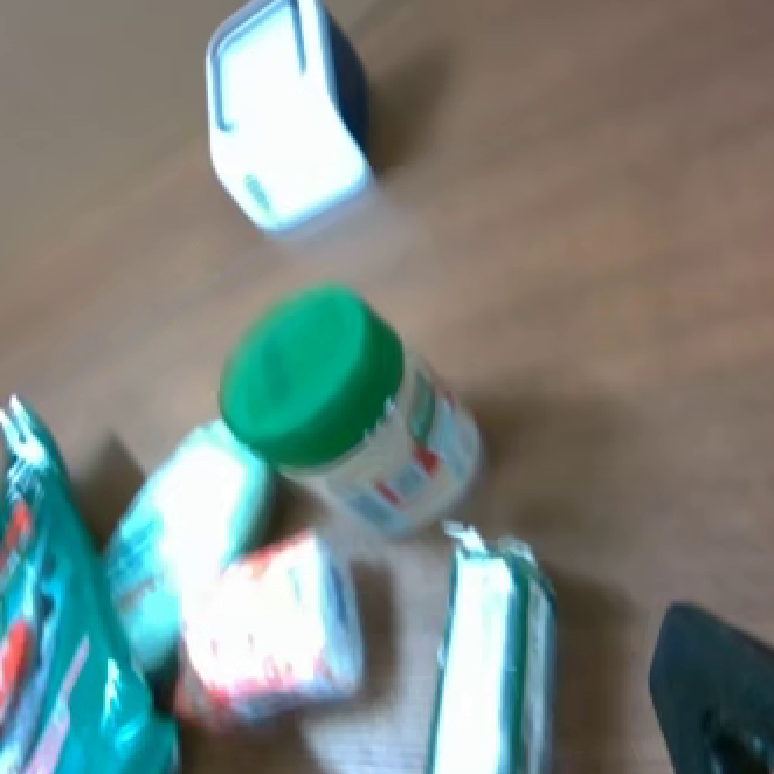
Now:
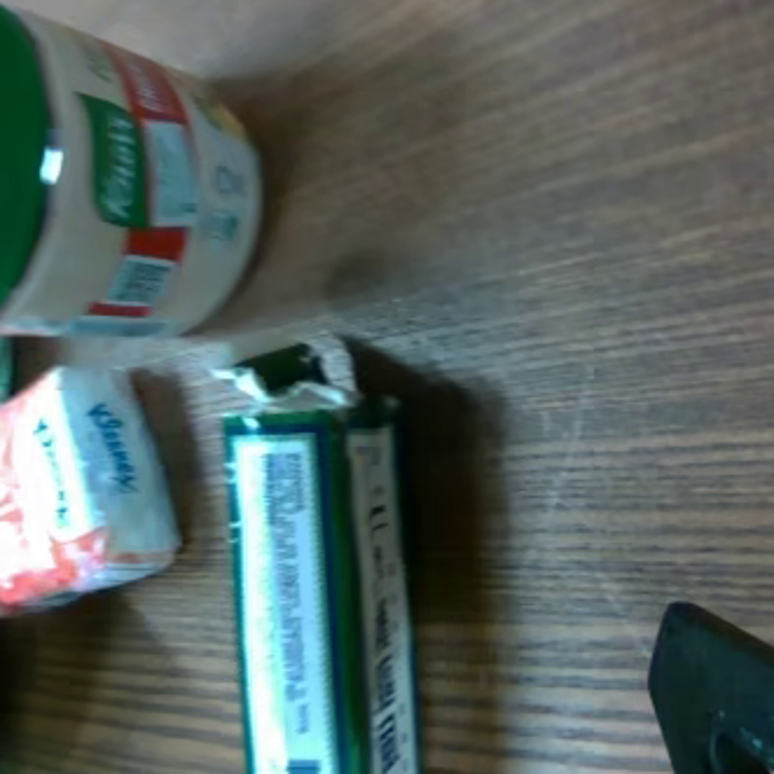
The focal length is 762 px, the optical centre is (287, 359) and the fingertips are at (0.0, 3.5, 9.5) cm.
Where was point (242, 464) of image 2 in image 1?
[464, 579]
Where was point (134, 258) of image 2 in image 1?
[412, 463]
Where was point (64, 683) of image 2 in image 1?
out of view
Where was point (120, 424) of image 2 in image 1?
[343, 586]
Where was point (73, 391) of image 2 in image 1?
[322, 552]
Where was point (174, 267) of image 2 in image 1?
[427, 479]
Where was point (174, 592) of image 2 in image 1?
[337, 727]
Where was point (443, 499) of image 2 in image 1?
[575, 657]
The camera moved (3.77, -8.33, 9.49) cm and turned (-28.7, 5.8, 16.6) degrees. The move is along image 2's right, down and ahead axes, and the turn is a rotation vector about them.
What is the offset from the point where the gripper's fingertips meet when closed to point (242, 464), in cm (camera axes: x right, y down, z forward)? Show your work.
Match in image 1: (464, 579)
Lens distortion: small
Without the rotation = (464, 579) rotated by (28.7, -5.8, -16.6) degrees = (382, 145)
Parallax in y = 145 - 464 = -319 px
Pixels from centre = 145 - 359 = -214 px
Depth = (focal length * move down - pixels from centre * move ahead) / parallax = (762 * (-8.33) - (-214) * 9.49) / (-319) = (-6347.46 - (-2030.86)) / (-319) = -4316.6 / (-319) = 13.5 cm
Right of the camera = (x - centre x) * depth / focal length = (242 - 287) * 13.5 / 762 = -0.8 cm
Down from the camera = (y - centre y) * depth / focal length = (464 - 359) * 13.5 / 762 = 1.9 cm
From the fingertips = (right, down, depth) - fingertips = (-0.8, 1.9, 13.5) - (0.0, 3.5, 9.5) = (-0.8, -1.6, 4.0) cm
Would the fingertips close on that exact spot? no
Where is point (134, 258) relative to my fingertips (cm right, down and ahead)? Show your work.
Match in image 1: (412, 463)
Lens distortion: small
Without the rotation = (412, 463) rotated by (28.7, -5.8, -16.6) degrees = (307, 42)
Parallax in y = 42 - 258 = -216 px
Pixels from centre = 42 - 359 = -317 px
Depth = (focal length * move down - pixels from centre * move ahead) / parallax = (762 * (-8.33) - (-317) * 9.49) / (-216) = (-6347.46 - (-3008.33)) / (-216) = -3339.13 / (-216) = 15.5 cm
Right of the camera = (x - centre x) * depth / focal length = (134 - 287) * 15.5 / 762 = -3.1 cm
Down from the camera = (y - centre y) * depth / focal length = (258 - 359) * 15.5 / 762 = -2.1 cm
From the fingertips = (right, down, depth) - fingertips = (-3.1, -2.1, 15.5) - (0.0, 3.5, 9.5) = (-3.1, -5.6, 6.0) cm
Would the fingertips close on that exact spot? no
